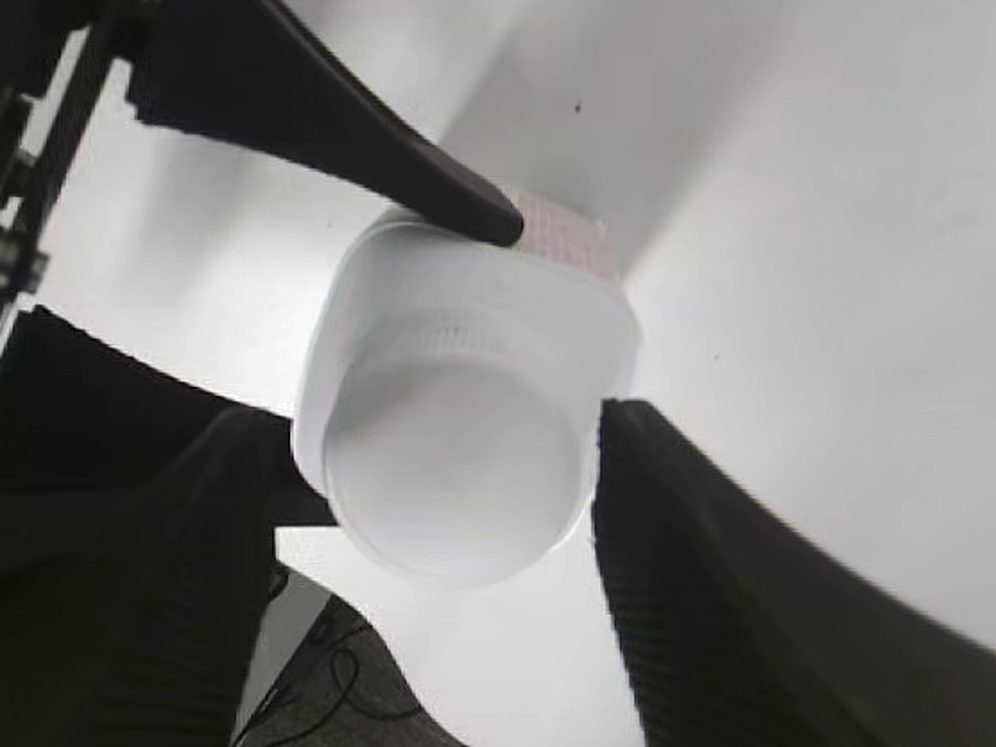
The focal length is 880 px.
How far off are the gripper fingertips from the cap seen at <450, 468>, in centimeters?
About 1.0 centimeters
